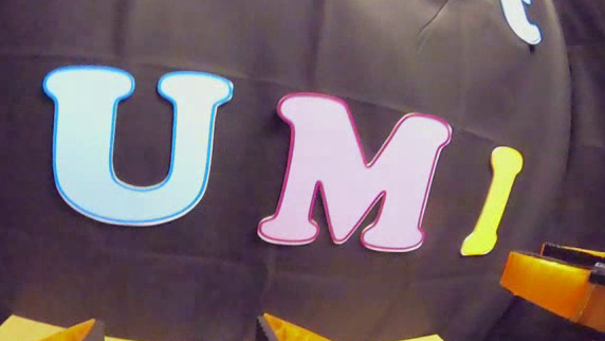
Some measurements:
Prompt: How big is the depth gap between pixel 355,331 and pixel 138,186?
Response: 19.5 cm.

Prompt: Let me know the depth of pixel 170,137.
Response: 54.3 cm.

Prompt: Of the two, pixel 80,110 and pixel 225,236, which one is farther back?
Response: Pixel 225,236.

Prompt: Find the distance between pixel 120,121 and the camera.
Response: 51.4 cm.

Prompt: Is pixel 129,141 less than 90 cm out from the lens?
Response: Yes.

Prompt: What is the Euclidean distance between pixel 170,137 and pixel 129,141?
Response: 7.4 cm.

